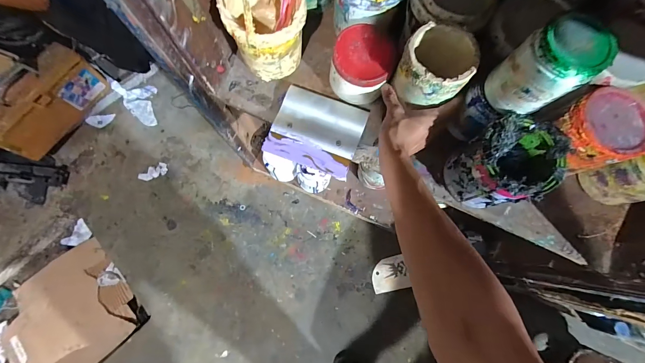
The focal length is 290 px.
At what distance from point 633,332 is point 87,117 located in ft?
6.041

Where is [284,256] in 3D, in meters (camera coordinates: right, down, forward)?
(-0.123, 0.245, 0.941)

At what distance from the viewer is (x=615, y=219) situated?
19.28 inches

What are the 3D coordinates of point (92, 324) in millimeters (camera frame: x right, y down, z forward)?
(-772, 480, 968)

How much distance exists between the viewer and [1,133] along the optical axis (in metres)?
0.877

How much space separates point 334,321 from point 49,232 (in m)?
1.053

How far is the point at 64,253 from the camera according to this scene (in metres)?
1.054

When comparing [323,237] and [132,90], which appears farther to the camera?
[132,90]

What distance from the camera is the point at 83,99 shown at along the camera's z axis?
1028 mm

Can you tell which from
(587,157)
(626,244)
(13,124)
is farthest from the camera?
(13,124)

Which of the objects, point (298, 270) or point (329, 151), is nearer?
point (329, 151)

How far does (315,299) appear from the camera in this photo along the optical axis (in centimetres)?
92.2

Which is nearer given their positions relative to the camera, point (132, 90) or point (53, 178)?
point (53, 178)

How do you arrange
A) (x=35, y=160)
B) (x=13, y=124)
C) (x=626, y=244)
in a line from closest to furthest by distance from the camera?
(x=626, y=244)
(x=13, y=124)
(x=35, y=160)

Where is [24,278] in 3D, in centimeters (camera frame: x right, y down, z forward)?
(-110.6, 36.1, 107.3)

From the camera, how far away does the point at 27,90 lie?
950 mm

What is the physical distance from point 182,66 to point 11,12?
0.972 metres

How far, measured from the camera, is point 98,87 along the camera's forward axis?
1054mm

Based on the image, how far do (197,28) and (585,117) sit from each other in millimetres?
547

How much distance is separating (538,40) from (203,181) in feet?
3.174

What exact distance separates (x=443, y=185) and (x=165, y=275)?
0.899 meters

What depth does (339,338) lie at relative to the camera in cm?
90.1

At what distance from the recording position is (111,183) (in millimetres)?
1006
